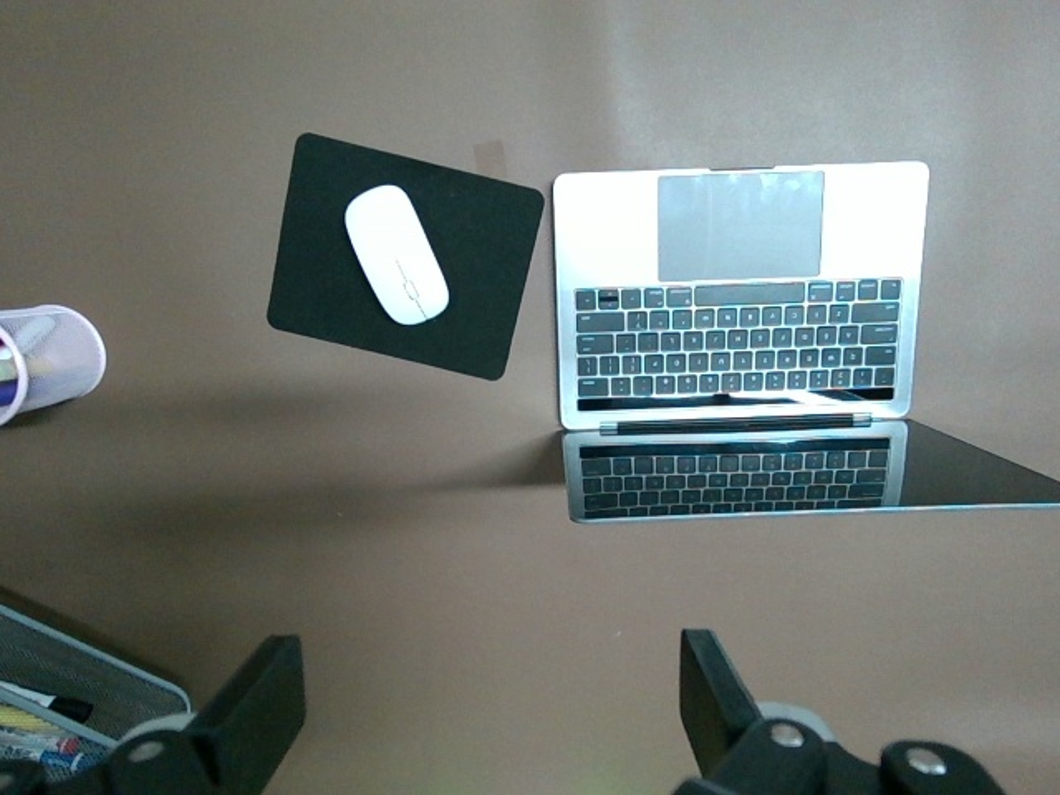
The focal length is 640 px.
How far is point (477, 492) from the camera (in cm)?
57.2
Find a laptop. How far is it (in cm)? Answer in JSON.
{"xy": [737, 305], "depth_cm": 53.3}
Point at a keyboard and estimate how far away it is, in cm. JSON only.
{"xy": [693, 340], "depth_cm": 53.7}
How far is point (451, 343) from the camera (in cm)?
54.5
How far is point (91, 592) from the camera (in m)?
0.594
